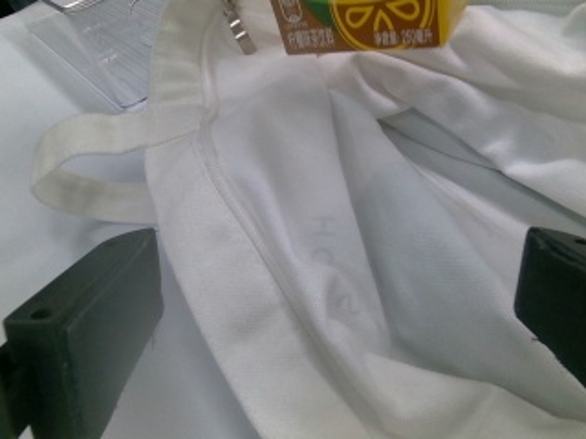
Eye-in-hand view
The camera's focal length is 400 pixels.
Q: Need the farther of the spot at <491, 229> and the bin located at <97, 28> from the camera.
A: bin located at <97, 28>
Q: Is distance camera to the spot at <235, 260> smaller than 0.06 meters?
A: no
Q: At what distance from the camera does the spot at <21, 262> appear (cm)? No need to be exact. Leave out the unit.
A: 22
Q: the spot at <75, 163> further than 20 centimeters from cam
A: yes
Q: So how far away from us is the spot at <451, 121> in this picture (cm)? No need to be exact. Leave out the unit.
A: 19
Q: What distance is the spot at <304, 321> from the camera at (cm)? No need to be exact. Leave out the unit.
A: 11
